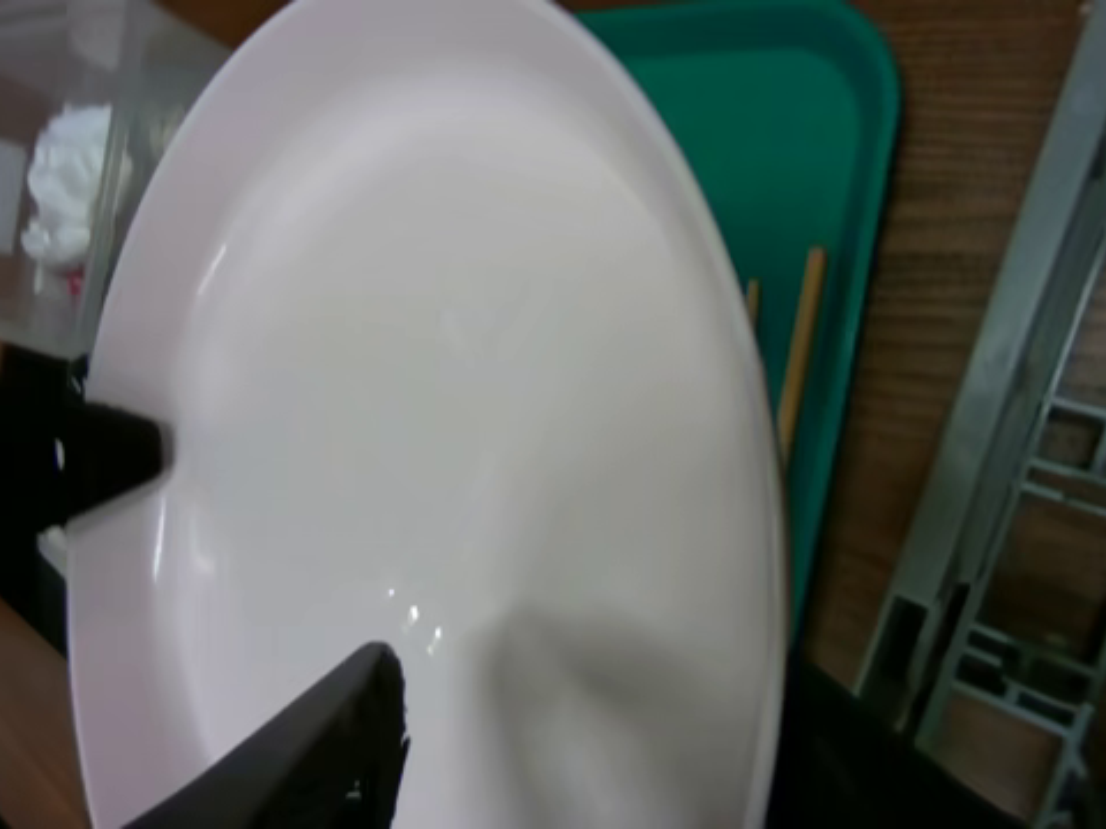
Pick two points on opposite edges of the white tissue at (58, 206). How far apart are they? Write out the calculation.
Physical size ≈ 11.9 cm
Edge pixels: (48, 265), (77, 107)
Apparent size = √((77 - 48)² + (265 - 107)²) = 161 px
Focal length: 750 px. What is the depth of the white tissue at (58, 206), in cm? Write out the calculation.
Depth = focal length · physical size / apparent size = 750 · 11.9 / 161 = 55.4 cm
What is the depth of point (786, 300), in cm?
27.2
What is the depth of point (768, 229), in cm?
27.8
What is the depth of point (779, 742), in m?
0.084
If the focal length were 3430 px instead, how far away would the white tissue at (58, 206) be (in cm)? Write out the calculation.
Depth = focal length · physical size / apparent size = 3430 · 11.9 / 161 = 253.5 cm
